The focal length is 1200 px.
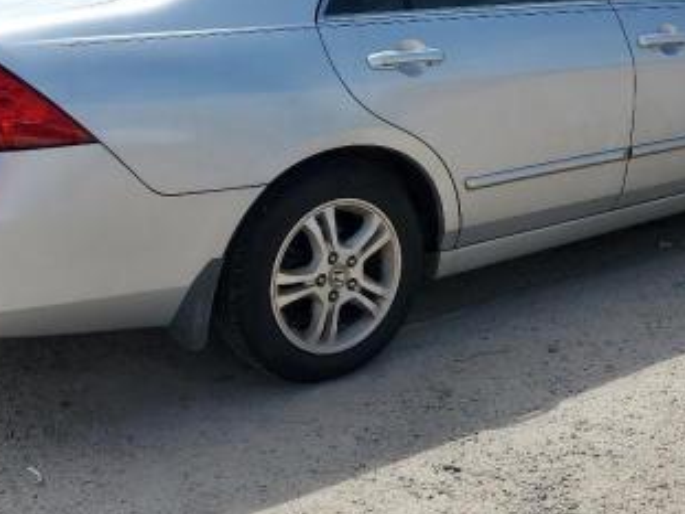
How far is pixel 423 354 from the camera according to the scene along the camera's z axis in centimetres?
405

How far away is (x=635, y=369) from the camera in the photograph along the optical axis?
3914 mm

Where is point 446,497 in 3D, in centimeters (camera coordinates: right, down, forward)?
(27, 63, 319)

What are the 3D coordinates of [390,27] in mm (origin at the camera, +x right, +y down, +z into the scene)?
(153, -721, 3721)

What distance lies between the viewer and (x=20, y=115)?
3083 millimetres

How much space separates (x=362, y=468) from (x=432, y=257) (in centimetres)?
95

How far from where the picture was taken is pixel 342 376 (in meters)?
3.85

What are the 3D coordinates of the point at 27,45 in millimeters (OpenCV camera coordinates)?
(-831, -558, 3133)

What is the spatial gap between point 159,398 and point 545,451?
120cm

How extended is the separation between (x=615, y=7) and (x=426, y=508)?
2086 mm

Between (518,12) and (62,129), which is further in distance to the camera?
(518,12)

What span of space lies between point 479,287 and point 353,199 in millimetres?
1130

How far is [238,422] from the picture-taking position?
3.61m

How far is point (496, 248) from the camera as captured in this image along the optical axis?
4161 millimetres

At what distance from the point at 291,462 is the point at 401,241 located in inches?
33.0

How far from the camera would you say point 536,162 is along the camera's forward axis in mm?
4094

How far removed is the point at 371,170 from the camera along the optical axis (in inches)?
146

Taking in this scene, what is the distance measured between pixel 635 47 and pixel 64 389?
91.0 inches

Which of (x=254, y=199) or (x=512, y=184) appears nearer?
(x=254, y=199)

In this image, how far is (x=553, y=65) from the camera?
405cm

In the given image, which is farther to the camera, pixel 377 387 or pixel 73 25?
pixel 377 387
